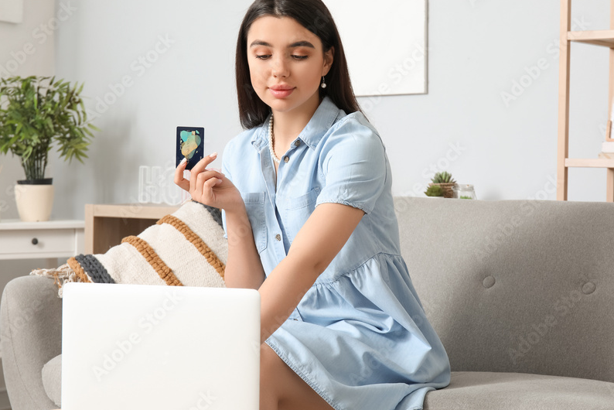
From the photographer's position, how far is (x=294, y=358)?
1303 millimetres

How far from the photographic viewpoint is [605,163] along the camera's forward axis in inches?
85.2

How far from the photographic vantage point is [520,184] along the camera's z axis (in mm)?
2531

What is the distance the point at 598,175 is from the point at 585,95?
25 centimetres

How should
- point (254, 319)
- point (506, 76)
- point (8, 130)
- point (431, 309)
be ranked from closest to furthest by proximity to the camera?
point (254, 319)
point (431, 309)
point (506, 76)
point (8, 130)

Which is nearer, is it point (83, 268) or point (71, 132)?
point (83, 268)

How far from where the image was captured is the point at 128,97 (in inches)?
134

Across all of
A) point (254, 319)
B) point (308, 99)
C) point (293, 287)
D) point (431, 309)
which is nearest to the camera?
point (254, 319)

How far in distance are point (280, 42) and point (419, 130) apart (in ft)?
4.43

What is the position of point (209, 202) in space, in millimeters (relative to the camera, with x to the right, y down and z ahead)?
(-166, -5, 1404)

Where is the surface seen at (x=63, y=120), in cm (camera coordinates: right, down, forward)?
(-91, -32, 312)

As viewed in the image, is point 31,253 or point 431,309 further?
point 31,253

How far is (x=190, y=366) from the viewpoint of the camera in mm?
1005

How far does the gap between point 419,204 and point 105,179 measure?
1.85m

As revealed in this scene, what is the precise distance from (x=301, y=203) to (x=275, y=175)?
0.10 metres

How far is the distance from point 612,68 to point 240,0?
141cm

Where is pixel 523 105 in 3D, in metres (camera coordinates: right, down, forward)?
(0.67, -0.31, 2.52)

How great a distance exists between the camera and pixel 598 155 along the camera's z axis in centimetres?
236

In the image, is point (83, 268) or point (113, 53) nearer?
point (83, 268)

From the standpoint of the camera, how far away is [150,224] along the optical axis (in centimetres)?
312

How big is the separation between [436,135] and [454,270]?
88 centimetres

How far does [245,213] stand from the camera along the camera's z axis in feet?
4.98

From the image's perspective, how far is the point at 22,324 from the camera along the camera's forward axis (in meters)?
1.89
